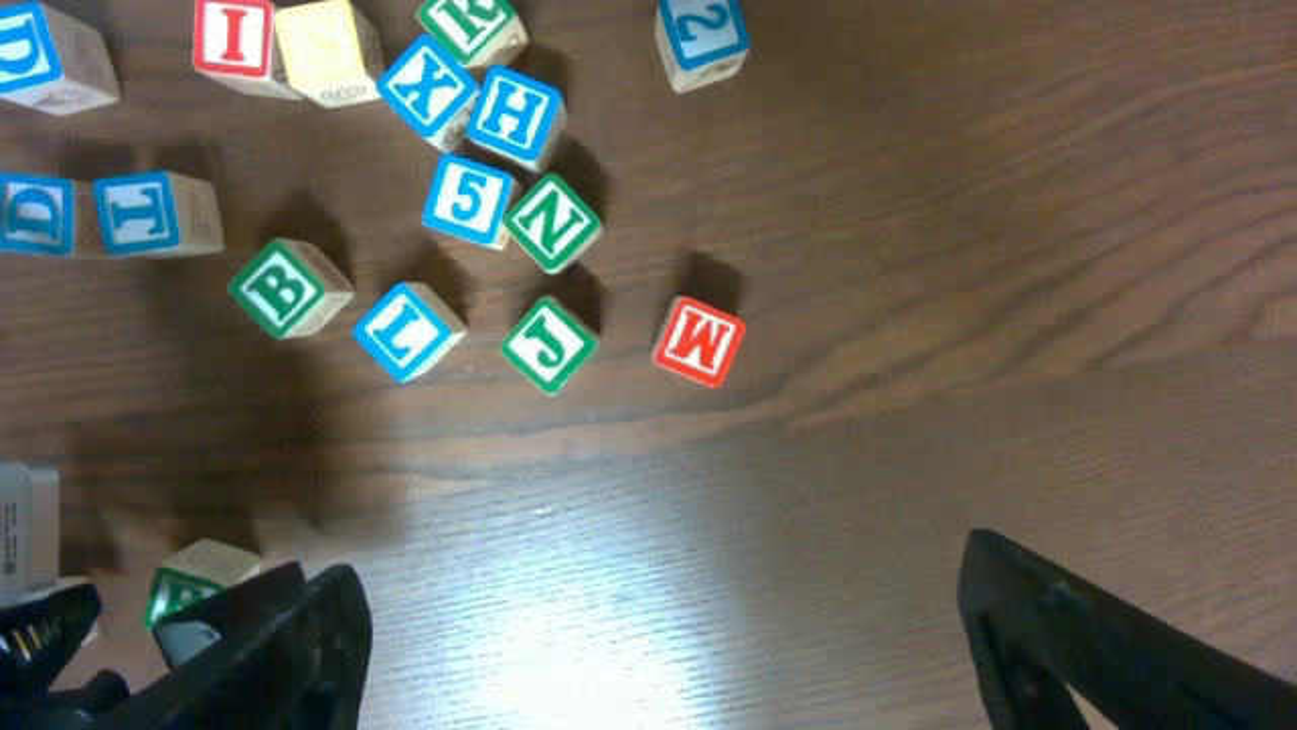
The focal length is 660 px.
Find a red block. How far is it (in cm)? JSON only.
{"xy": [700, 337], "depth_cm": 27.1}
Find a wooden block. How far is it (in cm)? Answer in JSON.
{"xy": [55, 63], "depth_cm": 25.3}
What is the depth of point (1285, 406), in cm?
31.2
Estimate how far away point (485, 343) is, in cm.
30.0
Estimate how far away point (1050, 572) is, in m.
0.077
